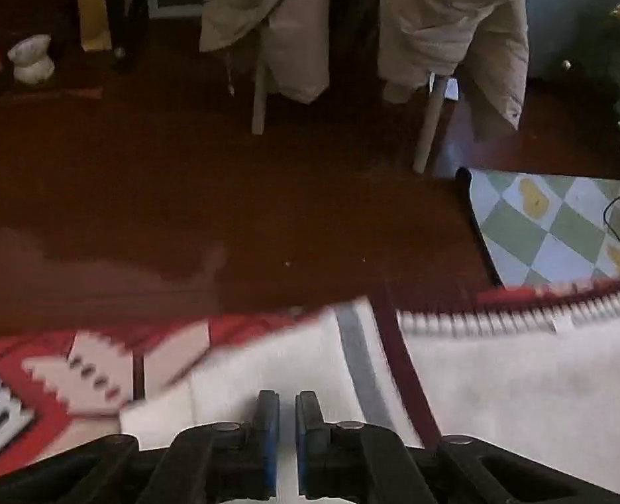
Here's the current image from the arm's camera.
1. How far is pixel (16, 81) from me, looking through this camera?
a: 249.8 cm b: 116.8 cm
b: 116.8 cm
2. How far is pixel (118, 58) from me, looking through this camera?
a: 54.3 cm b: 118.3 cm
b: 118.3 cm
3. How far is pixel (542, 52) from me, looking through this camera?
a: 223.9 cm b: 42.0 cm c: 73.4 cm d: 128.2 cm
d: 128.2 cm
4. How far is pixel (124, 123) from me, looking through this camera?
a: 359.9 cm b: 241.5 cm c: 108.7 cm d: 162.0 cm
c: 108.7 cm
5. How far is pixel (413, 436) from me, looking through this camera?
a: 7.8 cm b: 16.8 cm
b: 16.8 cm
